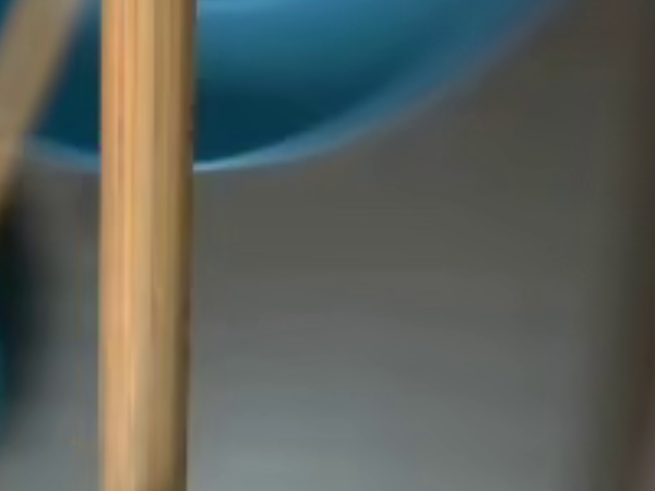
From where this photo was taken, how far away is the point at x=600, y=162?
Approx. 267 mm
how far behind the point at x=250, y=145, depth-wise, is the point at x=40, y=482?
Approx. 71 mm
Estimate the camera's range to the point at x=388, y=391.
Approx. 282 mm
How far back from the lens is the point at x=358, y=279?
Approx. 281 mm
